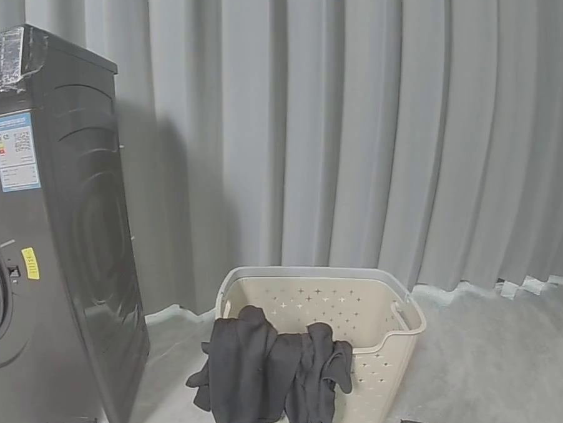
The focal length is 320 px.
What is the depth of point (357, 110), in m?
0.97
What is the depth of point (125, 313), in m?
0.79
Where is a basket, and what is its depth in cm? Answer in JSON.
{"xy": [367, 307], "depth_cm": 75.0}
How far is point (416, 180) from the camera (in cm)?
105.8
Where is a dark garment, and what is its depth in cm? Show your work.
Pixel: (259, 373)
Endpoints: (203, 367), (334, 398)
Span in the image = sqrt((334 - 203)^2 + (398 - 367)^2) = 135 px
Physical span: about 21.7 cm
Distance = focal length * physical span / span in the image = 320 * 21.7 / 135 = 51.4 cm
